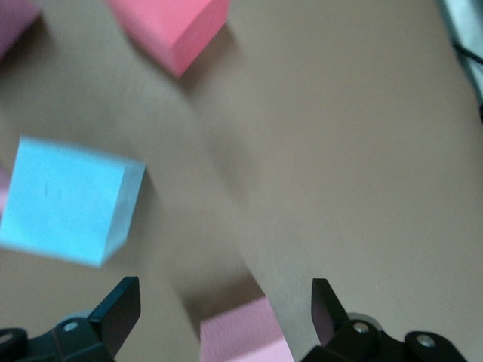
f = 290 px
Q: Suppose the light blue block at (72, 192) gets packed so it sits right over the pink block at (245, 333). In the photo, does the light blue block at (72, 192) move right or left?
A: Right
Q: If a horizontal line swept down the image from its top edge, which would it touch first, the purple block at (19, 14) or the pink block at (245, 333)?
A: The purple block
Q: Suppose the pink block at (245, 333) gets packed so it sits right over the light blue block at (72, 192). In the photo, does the pink block at (245, 333) move left or right?
A: Left
